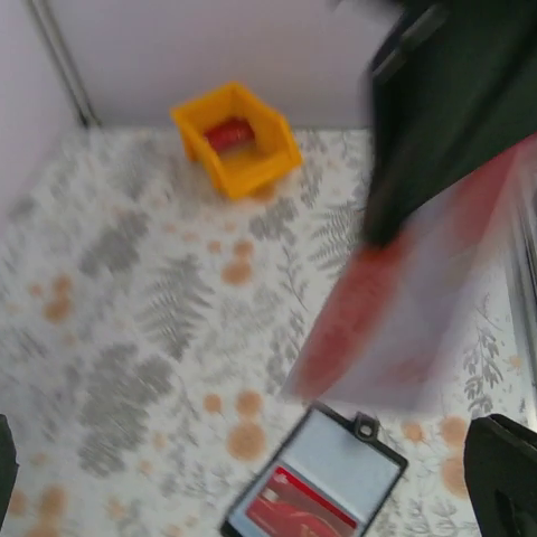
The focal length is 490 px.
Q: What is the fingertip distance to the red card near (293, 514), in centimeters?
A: 39.5 centimeters.
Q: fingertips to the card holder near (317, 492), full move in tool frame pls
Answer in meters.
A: Right by 0.074 meters, then down by 0.305 meters, then forward by 0.245 meters.
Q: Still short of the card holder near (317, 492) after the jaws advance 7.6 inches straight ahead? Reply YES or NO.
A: YES.
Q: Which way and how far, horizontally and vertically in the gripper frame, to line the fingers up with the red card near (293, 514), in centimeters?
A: Right by 5.1 centimeters, then down by 31.6 centimeters.
